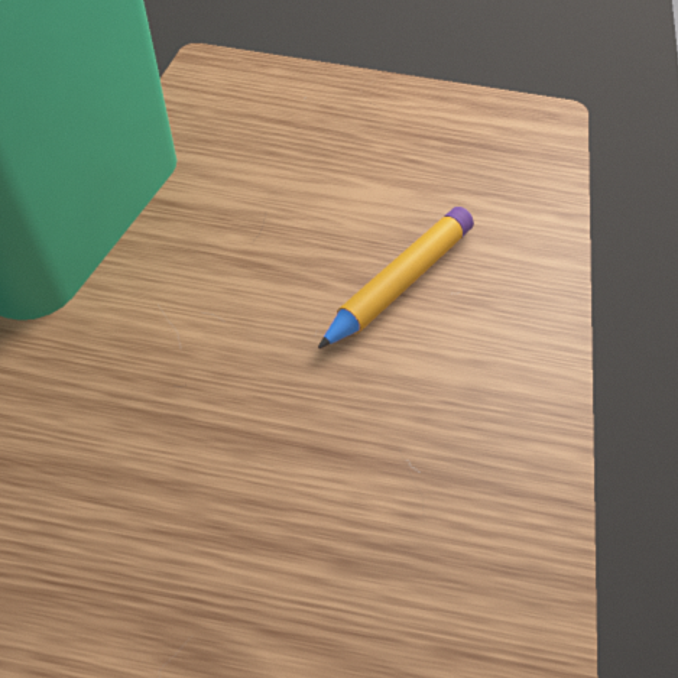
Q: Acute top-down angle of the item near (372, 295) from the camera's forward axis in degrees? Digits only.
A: 41
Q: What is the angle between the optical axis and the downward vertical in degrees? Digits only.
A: 37
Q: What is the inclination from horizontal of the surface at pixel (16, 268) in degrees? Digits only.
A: 90
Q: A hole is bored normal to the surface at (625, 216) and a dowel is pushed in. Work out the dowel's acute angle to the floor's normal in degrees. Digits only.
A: 0
